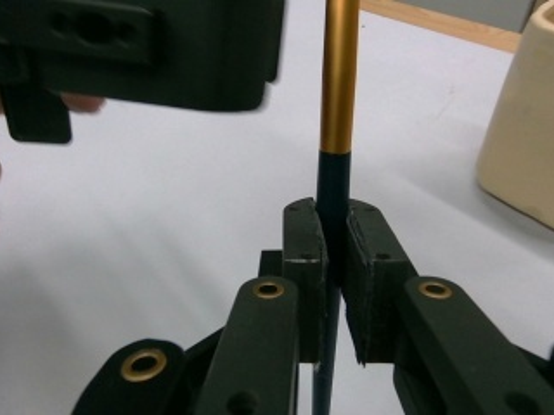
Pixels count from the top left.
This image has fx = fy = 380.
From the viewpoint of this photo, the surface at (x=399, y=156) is 0.27m away.
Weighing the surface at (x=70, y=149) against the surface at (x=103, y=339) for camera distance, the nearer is the surface at (x=103, y=339).
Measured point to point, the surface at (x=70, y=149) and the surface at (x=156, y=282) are 0.17m apart.
